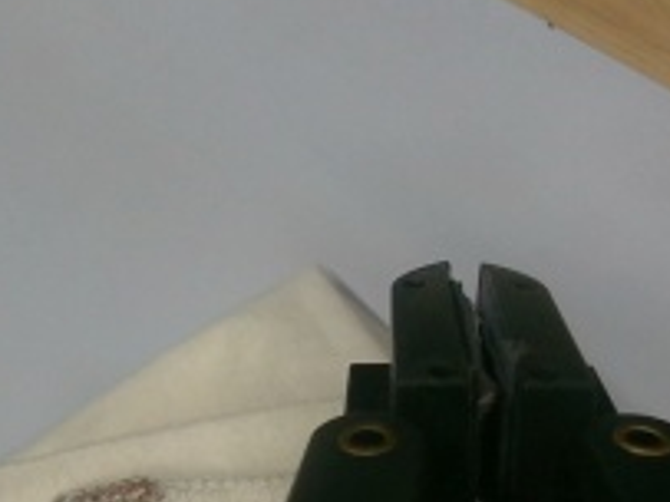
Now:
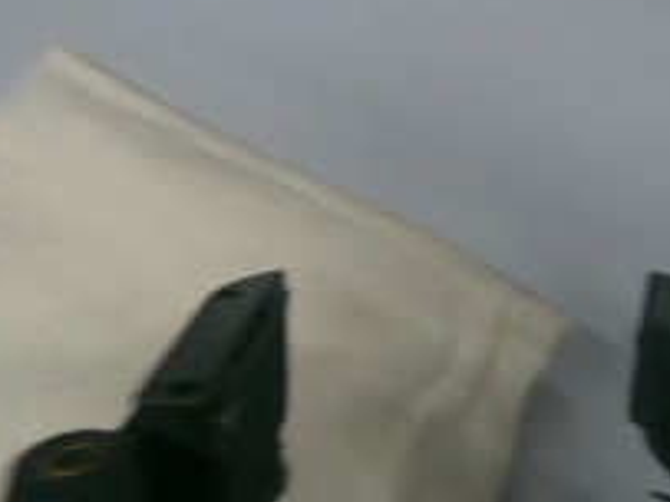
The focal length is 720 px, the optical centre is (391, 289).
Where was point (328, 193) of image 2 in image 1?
hidden
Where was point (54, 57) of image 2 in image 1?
[310, 278]
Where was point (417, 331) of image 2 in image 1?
out of view
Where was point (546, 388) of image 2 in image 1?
out of view
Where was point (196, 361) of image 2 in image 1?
on the gripper
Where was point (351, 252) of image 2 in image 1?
out of view
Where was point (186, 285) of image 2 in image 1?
out of view
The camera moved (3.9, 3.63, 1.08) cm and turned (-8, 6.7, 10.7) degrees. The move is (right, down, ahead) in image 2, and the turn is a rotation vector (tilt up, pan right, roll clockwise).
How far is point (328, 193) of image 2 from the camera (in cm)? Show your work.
Same point in image 1: hidden, so can't triangulate
Depth by eye ~ 16.6 cm
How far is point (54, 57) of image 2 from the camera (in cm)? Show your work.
Same point in image 1: (310, 278)
Lens distortion: small
Without the rotation = (310, 278) rotated by (8, -6.7, -10.7) degrees = (212, 200)
Disparity in x = 212 - 54 = 158 px
Pixels from centre = 212 - 391 = -179 px
Depth = (focal length * move right - pixels from centre * move ahead) / disparity = (720 * 3.9 - (-179) * 1.08) / 158 = (2808 - (-193.32)) / 158 = 3001.32 / 158 = 19.0 cm
